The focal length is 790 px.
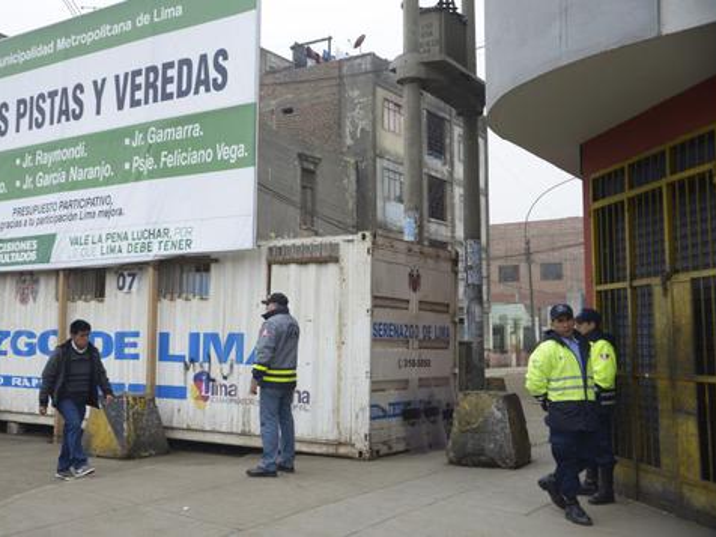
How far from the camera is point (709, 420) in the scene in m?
5.94

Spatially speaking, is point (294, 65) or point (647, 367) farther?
point (294, 65)

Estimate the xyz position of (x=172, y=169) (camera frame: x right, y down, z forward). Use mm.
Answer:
(-2307, -1233, 9760)

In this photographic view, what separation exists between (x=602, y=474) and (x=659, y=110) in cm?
300

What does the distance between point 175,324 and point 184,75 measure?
310 cm

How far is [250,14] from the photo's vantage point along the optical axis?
930 centimetres

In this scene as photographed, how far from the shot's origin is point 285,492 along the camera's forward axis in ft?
22.4

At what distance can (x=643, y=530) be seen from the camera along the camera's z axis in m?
5.77

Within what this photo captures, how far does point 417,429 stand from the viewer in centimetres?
933

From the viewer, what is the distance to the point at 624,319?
7.04m

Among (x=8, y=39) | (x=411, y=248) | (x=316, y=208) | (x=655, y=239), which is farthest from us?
(x=316, y=208)

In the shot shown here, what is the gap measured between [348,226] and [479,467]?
77.6ft

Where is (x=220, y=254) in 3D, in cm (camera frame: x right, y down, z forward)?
(-167, -16, 958)

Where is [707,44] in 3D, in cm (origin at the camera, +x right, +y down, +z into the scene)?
(223, -143, 517)

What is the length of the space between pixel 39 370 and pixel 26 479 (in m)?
3.52

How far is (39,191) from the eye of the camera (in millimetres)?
11186

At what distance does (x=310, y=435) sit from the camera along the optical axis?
8.77 m

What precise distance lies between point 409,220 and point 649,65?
592 cm

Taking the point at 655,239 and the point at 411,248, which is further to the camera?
the point at 411,248

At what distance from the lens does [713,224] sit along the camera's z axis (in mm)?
5928

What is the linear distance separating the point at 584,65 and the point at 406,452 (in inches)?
200

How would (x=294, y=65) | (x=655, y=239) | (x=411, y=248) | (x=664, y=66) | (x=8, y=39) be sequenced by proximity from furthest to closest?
(x=294, y=65), (x=8, y=39), (x=411, y=248), (x=655, y=239), (x=664, y=66)

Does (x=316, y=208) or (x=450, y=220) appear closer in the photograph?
(x=316, y=208)
